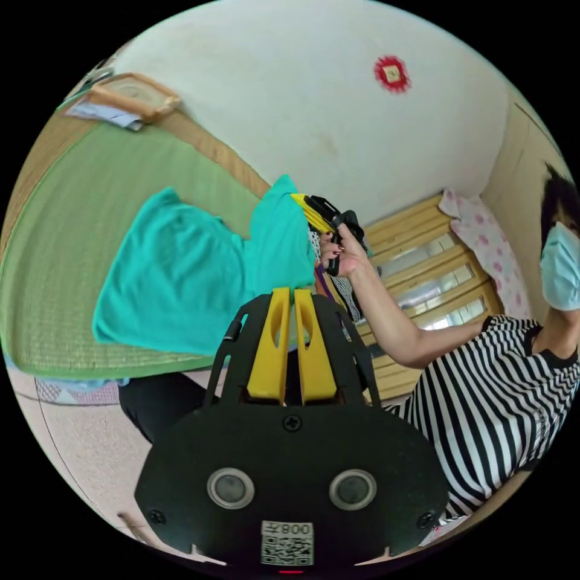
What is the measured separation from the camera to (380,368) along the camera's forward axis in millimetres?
1473

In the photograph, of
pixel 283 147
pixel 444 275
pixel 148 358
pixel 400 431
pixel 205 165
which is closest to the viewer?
pixel 400 431

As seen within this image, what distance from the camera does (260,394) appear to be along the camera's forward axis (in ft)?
0.203

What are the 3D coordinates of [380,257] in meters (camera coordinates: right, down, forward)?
(0.918, -0.402, 1.621)

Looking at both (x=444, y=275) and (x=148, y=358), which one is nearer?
(x=148, y=358)

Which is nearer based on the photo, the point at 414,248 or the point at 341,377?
the point at 341,377

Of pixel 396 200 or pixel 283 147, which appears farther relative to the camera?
pixel 396 200

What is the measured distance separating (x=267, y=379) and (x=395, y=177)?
5.868ft

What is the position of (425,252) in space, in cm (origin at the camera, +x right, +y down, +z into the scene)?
(136.0, -44.6, 141.2)

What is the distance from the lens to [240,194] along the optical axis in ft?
2.156

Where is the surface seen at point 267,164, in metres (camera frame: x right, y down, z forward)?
(-0.167, -0.845, 0.895)

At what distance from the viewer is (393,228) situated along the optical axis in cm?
158.6

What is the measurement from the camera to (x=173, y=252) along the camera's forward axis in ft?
0.939

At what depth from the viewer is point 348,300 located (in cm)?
101.5

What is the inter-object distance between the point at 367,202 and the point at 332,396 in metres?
1.796

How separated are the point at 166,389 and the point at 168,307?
0.139 m

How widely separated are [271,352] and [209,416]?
0.040m

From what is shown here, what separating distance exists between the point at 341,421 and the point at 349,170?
1467 mm

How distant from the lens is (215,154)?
58.1 cm

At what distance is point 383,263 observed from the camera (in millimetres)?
1611

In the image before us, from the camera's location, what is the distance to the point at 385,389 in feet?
4.609

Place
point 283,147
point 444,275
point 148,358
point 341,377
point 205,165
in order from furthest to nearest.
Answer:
point 444,275
point 283,147
point 205,165
point 148,358
point 341,377

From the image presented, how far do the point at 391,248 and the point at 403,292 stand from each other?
18.47 inches
